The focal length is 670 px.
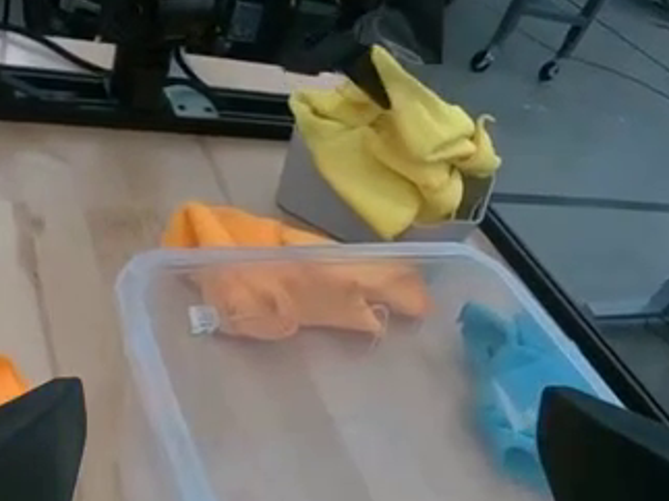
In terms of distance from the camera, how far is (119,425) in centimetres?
41.3

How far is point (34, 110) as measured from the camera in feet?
2.023

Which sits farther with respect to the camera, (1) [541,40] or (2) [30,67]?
(1) [541,40]

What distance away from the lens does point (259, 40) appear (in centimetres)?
237.2

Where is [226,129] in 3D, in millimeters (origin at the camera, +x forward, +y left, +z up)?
(726, 118, 130)

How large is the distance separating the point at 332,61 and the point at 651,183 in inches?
134.31

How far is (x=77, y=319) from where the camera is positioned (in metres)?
0.465

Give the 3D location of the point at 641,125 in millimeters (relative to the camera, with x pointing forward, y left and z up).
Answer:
(4159, -1751, 715)

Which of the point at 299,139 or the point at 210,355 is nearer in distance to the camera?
the point at 210,355

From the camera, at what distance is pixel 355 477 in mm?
458

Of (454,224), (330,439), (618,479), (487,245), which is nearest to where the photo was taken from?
(618,479)

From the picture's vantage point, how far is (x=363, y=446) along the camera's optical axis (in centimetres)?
48.1

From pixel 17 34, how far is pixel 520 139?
2.969m

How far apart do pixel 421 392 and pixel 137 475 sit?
9.64 inches

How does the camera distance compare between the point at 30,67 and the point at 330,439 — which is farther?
the point at 30,67

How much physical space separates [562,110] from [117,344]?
3797mm

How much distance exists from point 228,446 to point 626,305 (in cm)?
233.6

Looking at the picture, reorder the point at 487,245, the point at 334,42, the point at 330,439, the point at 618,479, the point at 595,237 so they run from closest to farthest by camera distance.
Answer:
the point at 618,479 → the point at 330,439 → the point at 334,42 → the point at 487,245 → the point at 595,237

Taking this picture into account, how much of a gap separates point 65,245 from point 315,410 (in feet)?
0.775

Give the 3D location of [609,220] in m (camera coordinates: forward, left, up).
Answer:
(3.077, -1.177, 0.123)

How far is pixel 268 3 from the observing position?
7.530ft

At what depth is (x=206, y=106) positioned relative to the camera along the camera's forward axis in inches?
28.35

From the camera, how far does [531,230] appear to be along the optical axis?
2.744 metres
